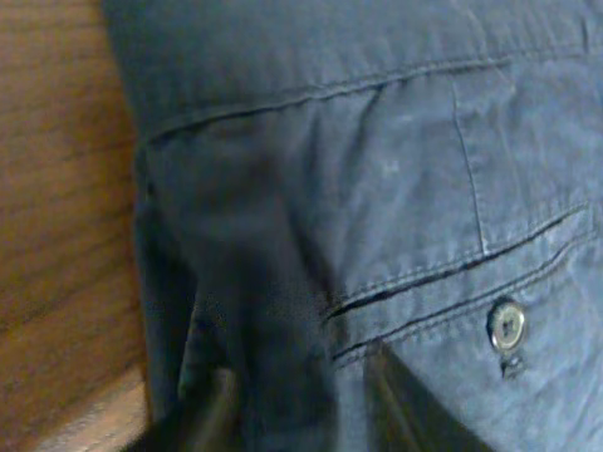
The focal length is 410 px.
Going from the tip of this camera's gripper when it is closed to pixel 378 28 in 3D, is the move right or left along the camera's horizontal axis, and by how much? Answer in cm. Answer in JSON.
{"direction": "right", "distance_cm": 2.2}

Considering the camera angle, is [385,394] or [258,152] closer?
[385,394]

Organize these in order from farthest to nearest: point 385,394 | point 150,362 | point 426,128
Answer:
1. point 426,128
2. point 150,362
3. point 385,394

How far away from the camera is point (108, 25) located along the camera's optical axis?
97 millimetres

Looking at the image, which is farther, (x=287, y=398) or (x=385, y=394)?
(x=287, y=398)

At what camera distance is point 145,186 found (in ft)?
0.32

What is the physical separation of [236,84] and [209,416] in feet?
0.24

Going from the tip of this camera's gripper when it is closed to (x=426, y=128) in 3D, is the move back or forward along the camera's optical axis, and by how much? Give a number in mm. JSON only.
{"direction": "forward", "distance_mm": 25}

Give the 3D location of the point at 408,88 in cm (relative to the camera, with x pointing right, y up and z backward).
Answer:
(3.1, 4.0, -11.8)

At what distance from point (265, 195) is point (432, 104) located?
60 millimetres

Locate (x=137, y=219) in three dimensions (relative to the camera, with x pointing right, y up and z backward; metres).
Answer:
(-0.039, 0.002, -0.097)

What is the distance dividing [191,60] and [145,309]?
6.1 centimetres

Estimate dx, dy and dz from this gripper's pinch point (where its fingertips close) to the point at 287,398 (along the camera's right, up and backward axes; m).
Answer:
(-0.004, -0.007, -0.003)

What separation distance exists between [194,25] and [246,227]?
0.05 metres

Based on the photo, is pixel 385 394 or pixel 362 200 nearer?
pixel 385 394

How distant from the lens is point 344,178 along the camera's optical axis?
107mm

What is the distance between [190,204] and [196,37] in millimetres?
41

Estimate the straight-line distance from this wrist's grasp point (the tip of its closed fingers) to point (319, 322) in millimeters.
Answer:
13

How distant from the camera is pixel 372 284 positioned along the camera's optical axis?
0.352ft

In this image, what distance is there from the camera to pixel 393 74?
0.383 feet

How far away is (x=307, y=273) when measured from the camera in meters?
0.10

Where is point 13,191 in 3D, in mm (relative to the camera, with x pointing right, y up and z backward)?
(-62, 7, -87)

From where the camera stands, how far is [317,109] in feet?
0.35

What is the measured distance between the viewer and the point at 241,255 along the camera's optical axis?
0.320 feet

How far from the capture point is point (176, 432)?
0.06 m

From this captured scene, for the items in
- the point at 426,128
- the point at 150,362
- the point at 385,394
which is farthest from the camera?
the point at 426,128

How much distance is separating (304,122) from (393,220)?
3.6 cm
